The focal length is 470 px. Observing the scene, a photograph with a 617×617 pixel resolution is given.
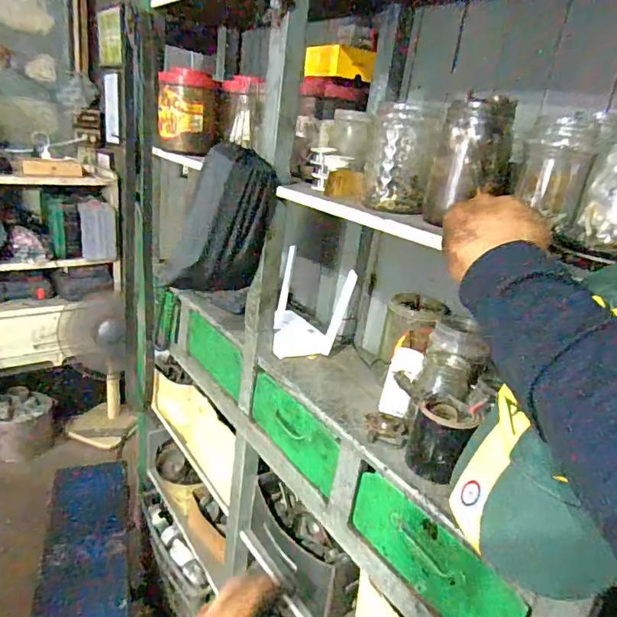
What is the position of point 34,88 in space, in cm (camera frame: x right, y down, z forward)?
(-108.0, -86.9, 187.3)

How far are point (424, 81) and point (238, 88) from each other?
0.42m

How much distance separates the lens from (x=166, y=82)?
1.03 meters

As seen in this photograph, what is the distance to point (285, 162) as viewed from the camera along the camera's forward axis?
0.78 meters

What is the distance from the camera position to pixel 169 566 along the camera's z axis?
3.988ft

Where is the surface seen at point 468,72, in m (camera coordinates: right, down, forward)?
(0.251, -0.371, 0.744)

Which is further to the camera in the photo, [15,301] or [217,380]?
[15,301]

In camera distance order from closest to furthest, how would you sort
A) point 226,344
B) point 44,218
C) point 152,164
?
point 226,344
point 152,164
point 44,218

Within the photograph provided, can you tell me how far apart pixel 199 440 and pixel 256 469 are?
8.44 inches

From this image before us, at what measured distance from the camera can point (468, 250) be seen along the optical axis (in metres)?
0.39

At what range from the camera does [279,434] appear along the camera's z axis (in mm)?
840

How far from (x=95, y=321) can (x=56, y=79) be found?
3.209 feet

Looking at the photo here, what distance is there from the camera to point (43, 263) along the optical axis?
1902 millimetres

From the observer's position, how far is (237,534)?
1.00m

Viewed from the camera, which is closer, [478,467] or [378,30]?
[478,467]

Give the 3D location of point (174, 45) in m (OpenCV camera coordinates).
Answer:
(-0.313, -0.615, 1.110)

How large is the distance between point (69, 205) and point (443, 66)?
1603 millimetres

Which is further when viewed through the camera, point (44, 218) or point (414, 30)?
point (44, 218)

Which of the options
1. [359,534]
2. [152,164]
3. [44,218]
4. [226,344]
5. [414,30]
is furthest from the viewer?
[44,218]

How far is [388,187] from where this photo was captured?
63.6 cm

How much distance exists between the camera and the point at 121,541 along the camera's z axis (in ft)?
3.97

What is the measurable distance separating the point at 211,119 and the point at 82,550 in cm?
107.8

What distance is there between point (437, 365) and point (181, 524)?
924 mm
